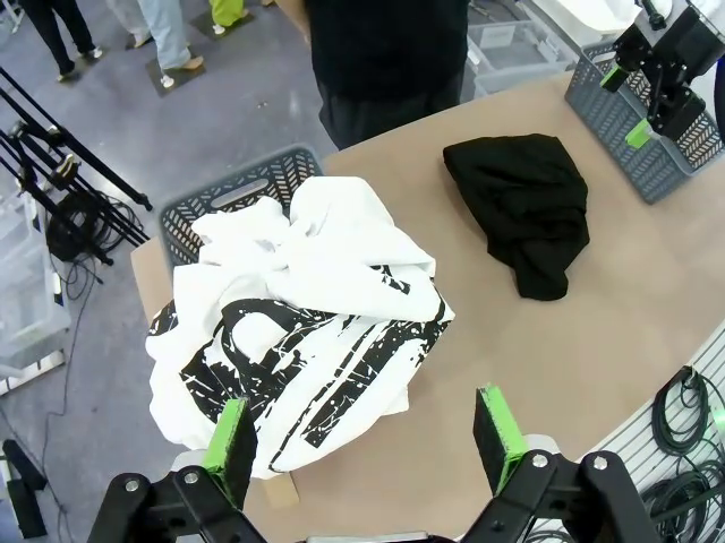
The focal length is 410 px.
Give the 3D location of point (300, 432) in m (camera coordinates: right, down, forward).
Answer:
(-0.058, 0.152, 0.368)

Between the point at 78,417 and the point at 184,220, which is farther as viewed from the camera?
the point at 78,417

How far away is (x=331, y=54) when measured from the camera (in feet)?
2.284

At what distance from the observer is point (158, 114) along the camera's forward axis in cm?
179.9

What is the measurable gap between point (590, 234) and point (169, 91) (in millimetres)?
2073

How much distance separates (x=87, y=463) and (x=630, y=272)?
186.1 cm

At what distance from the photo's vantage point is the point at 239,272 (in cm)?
35.4

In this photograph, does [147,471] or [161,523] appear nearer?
[161,523]

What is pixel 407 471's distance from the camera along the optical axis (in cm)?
49.3

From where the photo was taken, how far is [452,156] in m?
0.589

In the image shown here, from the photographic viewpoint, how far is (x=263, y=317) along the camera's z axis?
345 millimetres

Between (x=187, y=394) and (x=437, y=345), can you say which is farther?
(x=437, y=345)

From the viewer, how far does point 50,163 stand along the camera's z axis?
901 mm

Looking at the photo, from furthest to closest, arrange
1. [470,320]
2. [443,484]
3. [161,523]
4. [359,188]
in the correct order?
[470,320] > [443,484] > [359,188] > [161,523]

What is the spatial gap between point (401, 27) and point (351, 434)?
0.650 metres

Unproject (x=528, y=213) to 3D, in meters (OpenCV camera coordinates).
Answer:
(0.241, -0.087, 0.556)

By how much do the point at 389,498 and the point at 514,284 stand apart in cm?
34.8

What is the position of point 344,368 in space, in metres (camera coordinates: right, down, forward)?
(-0.015, 0.084, 0.354)

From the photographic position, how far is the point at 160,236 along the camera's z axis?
1.520ft

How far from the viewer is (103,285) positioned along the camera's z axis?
1512 millimetres

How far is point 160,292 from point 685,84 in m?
0.714

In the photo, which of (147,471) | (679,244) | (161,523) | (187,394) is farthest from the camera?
(147,471)

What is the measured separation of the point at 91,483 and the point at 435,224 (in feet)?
5.371
